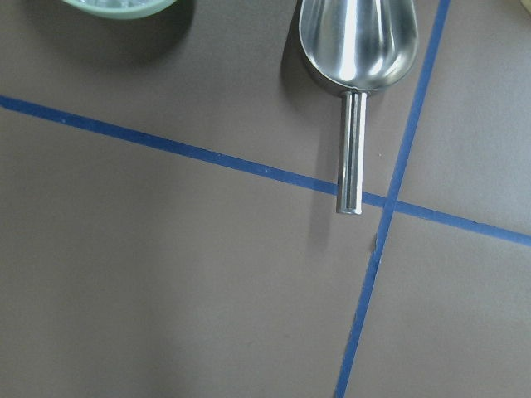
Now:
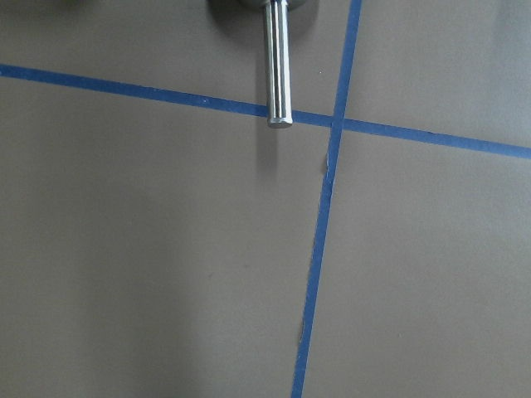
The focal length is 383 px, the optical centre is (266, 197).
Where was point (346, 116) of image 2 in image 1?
[399, 198]
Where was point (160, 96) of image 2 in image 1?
[223, 161]
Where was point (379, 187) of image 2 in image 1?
[421, 270]
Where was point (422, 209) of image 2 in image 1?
[459, 294]
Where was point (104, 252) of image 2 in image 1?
[148, 311]
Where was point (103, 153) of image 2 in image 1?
[159, 212]
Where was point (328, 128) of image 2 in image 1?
[381, 209]
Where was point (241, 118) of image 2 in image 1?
[299, 191]
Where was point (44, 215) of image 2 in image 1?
[91, 269]
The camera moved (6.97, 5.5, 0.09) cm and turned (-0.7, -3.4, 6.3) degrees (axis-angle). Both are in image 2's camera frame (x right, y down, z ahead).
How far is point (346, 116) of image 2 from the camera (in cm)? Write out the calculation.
Match in image 1: (399, 198)
Lens distortion: small
With the camera's turn undone = (399, 198) rotated by (0.7, 3.4, -6.3) degrees = (424, 177)
Disparity in x = 424 - 346 = 78 px
Pixels from centre = 424 - 266 = 158 px
Depth = (focal length * move right - pixels from centre * move ahead) / disparity = (383 * 6.97 - 158 * 0.09) / 78 = (2669.51 - 14.22) / 78 = 2655.29 / 78 = 34.0 cm
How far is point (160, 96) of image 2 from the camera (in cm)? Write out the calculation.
Match in image 1: (223, 161)
Lens distortion: small
With the camera's turn undone = (223, 161) rotated by (0.7, 3.4, -6.3) degrees = (242, 160)
Disparity in x = 242 - 160 = 82 px
Pixels from centre = 242 - 266 = -24 px
Depth = (focal length * move right - pixels from centre * move ahead) / disparity = (383 * 6.97 - (-24) * 0.09) / 82 = (2669.51 - (-2.16)) / 82 = 2671.67 / 82 = 32.6 cm
